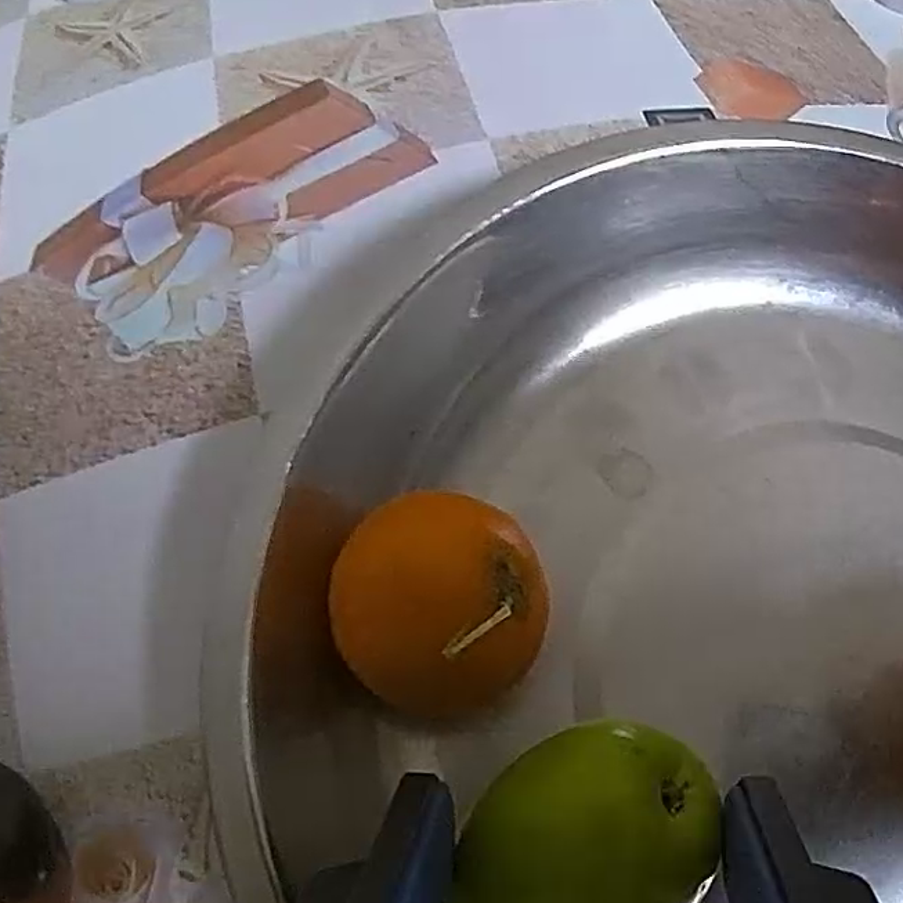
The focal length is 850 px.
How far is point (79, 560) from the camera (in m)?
0.153
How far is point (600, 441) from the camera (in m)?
0.170
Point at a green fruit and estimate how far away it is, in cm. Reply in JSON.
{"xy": [589, 844], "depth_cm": 10.7}
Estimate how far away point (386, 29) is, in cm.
20.1
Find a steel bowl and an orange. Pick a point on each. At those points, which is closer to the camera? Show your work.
Steel bowl: pixel (797, 401), depth ≈ 17.8 cm
Orange: pixel (436, 600), depth ≈ 12.7 cm
Comparison: 12.7 < 17.8
Closer to the camera: orange
